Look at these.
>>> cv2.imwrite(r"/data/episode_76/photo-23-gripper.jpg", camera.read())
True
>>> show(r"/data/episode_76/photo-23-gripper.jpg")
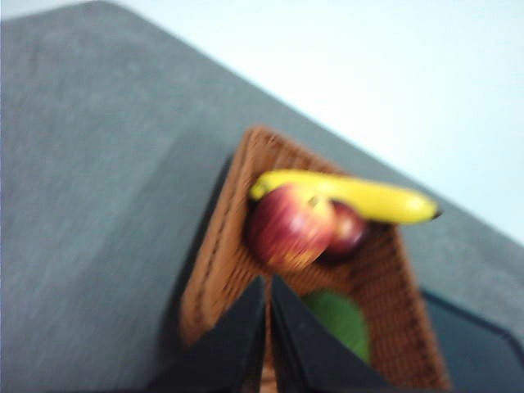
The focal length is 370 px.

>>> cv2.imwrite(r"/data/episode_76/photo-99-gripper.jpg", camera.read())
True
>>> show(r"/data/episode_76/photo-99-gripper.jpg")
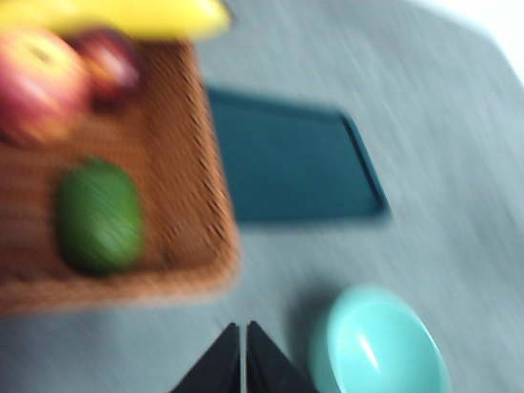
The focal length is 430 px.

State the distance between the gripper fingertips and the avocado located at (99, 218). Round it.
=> 17 cm
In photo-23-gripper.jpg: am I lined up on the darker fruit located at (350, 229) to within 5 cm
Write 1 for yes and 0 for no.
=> 0
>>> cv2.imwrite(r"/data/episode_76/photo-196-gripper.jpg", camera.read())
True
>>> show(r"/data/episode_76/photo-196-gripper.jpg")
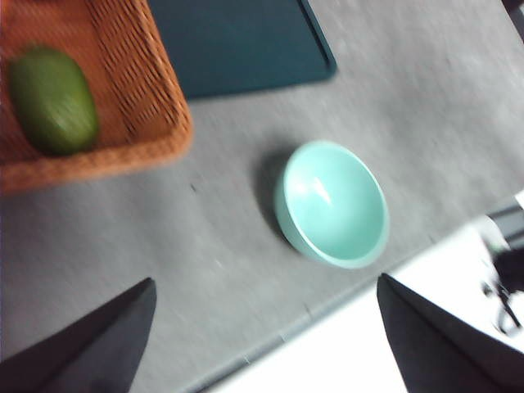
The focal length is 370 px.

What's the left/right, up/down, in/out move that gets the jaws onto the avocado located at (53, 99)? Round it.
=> 14 cm left / 4 cm up / 15 cm forward
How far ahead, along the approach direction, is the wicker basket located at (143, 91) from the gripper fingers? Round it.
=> 21 cm
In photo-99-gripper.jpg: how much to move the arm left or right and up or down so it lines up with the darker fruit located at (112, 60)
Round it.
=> 10 cm left / 8 cm up
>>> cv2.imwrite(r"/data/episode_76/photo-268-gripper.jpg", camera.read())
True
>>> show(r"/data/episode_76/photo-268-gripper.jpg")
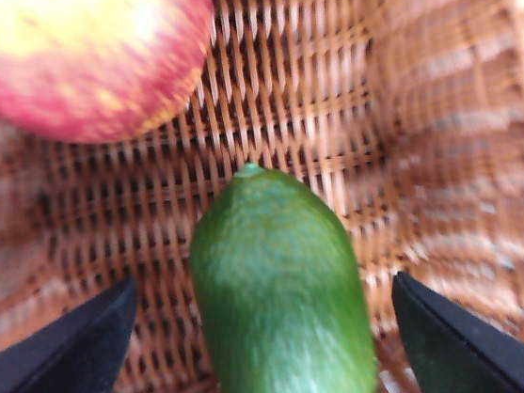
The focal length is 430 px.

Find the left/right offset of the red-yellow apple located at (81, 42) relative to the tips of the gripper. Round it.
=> 4 cm left
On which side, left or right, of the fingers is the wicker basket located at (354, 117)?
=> right
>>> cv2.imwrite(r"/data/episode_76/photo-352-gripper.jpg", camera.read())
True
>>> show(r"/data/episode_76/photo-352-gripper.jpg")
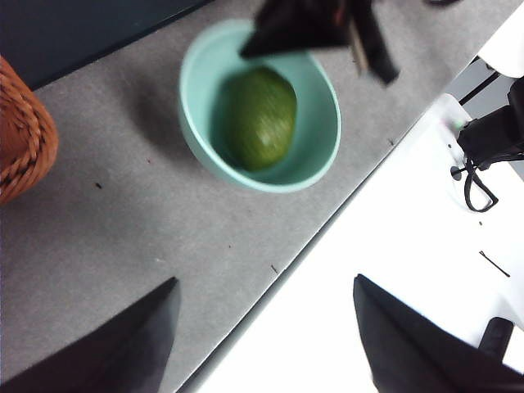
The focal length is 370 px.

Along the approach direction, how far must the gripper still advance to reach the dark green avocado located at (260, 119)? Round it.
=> 17 cm
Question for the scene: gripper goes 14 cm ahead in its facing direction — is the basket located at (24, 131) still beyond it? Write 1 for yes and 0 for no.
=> 0
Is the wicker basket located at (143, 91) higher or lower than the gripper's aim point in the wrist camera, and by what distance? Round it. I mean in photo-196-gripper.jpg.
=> 5 cm up
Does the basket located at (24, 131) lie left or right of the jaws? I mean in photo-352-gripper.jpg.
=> left
